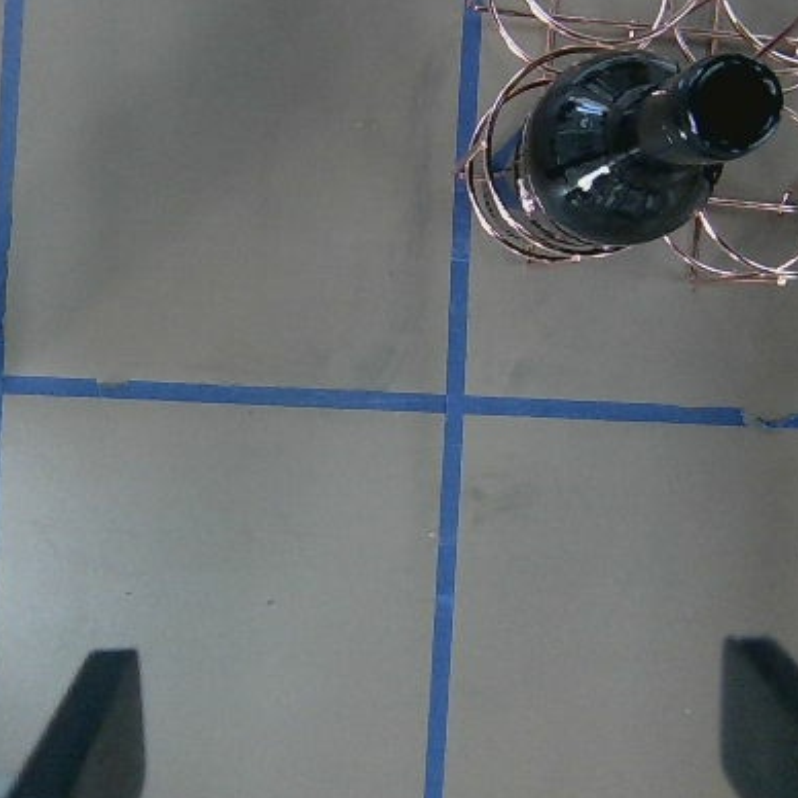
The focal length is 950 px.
Operator: The bottle at (630, 136) is the target. How far do I shift sideways and vertically to align in m?
Robot: 0.076 m to the right, then 0.101 m up
Operator: Determine if the end effector, advanced 0.09 m along its pointing direction, would still be short of the bottle at (630, 136). True or false?
Robot: true
